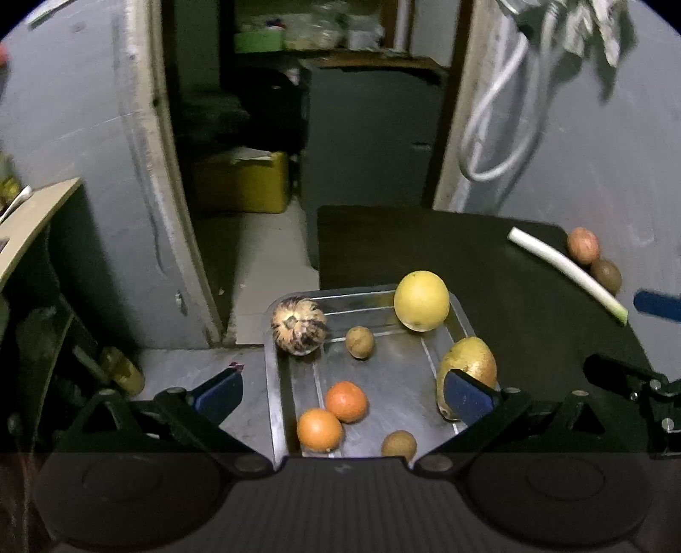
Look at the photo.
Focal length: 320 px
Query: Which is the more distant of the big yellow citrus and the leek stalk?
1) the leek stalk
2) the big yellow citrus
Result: 1
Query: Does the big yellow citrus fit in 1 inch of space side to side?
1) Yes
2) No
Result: 2
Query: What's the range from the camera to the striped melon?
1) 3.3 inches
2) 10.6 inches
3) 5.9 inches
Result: 2
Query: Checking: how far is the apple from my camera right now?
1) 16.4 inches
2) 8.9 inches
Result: 1
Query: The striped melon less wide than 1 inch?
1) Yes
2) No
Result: 2
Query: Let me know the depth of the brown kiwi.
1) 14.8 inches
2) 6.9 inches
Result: 1
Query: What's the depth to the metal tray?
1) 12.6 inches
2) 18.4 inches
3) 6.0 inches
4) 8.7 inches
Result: 1
